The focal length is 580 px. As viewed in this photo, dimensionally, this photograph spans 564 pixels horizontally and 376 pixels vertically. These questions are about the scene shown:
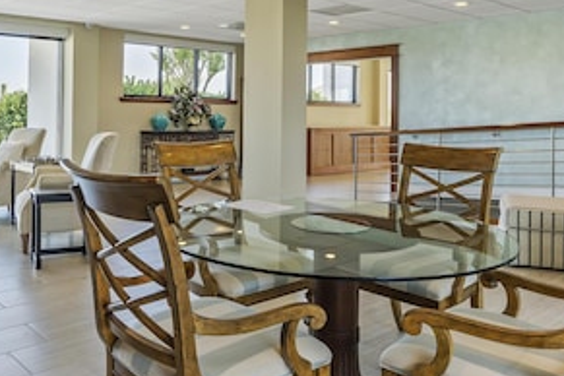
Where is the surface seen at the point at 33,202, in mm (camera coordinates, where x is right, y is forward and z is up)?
(-1939, 4387, -107)

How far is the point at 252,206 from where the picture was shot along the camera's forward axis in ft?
10.5

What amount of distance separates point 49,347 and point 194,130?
672cm

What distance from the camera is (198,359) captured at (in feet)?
5.69

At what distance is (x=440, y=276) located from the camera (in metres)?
1.90

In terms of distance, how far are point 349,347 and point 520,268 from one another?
293cm

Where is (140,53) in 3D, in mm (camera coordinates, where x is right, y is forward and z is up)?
(-2298, 8946, 2180)

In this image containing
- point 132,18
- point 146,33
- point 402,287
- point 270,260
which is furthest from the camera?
point 146,33

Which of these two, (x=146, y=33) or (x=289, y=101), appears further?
(x=146, y=33)

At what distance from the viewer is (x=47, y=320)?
3.28 meters

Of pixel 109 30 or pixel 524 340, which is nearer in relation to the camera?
pixel 524 340

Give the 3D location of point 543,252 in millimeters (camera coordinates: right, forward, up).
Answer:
(1980, 4819, -457)

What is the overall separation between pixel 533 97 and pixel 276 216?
5.64 meters

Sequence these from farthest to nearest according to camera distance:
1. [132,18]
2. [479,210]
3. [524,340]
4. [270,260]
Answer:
[132,18]
[479,210]
[270,260]
[524,340]

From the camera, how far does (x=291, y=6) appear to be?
195 inches

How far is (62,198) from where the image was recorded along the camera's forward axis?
4.54 metres

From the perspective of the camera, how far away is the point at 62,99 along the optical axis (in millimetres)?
8031

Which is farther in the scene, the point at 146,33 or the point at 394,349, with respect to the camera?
the point at 146,33

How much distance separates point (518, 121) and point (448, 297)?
5.75 meters

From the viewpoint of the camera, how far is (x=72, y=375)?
105 inches

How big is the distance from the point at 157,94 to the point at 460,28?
4.69 m

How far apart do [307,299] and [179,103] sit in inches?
276

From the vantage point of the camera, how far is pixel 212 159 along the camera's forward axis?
309 centimetres
